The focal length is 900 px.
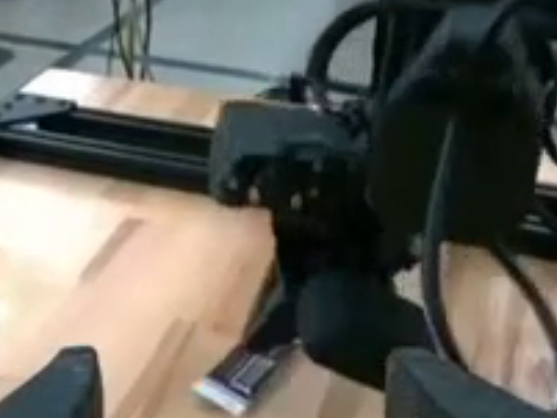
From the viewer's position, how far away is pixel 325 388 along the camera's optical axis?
0.497 metres

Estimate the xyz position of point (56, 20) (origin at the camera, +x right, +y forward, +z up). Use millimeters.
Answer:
(-904, 3578, 764)

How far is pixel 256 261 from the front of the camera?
0.603 m

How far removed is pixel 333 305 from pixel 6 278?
0.271 m

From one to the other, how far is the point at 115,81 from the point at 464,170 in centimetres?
56.5

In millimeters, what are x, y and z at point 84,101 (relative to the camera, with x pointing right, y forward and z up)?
(-174, 790, 96)

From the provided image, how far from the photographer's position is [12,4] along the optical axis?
12.310ft

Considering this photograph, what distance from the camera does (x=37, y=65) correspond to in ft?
10.554

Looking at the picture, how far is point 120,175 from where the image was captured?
689mm

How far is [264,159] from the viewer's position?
396mm

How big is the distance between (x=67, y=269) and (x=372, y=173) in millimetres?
302

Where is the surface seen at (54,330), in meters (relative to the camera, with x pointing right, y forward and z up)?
(-0.135, 0.523, -0.073)

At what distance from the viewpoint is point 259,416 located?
47.4cm

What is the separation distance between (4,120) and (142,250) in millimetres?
206

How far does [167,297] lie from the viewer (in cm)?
55.9

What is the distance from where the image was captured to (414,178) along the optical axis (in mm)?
335

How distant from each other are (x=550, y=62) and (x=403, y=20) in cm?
6.2
